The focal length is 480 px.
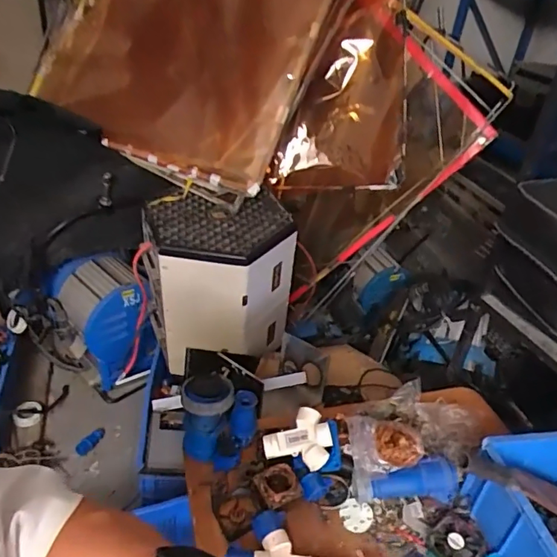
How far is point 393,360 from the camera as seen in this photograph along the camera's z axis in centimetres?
212.0

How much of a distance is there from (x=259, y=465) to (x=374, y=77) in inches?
57.77

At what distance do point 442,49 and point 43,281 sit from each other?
6.874ft

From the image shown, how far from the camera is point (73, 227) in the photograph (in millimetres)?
1731

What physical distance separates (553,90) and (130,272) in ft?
5.07

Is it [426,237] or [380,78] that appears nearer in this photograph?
[380,78]

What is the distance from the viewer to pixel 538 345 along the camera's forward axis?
127.8 cm

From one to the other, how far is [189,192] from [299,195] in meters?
0.46

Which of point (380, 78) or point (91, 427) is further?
point (91, 427)

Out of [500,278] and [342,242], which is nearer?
[500,278]

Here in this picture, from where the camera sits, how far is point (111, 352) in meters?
2.00

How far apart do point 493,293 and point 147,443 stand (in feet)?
3.66

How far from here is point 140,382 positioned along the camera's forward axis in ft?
6.87

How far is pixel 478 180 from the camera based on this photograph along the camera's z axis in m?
2.43

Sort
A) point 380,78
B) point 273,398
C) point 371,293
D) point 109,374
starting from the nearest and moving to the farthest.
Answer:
point 273,398, point 380,78, point 109,374, point 371,293

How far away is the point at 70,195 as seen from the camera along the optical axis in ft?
5.56

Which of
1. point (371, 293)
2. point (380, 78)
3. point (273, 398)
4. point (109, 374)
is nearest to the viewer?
point (273, 398)

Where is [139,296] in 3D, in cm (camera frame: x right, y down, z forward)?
(-55.5, 7.1, 191.7)

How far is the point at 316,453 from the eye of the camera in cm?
101.7

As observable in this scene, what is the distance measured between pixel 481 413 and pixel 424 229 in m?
1.36

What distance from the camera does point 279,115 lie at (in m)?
1.51

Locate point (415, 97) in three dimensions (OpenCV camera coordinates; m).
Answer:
(0.678, -0.900, 2.383)

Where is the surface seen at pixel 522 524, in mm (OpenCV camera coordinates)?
(423, 426, 831)
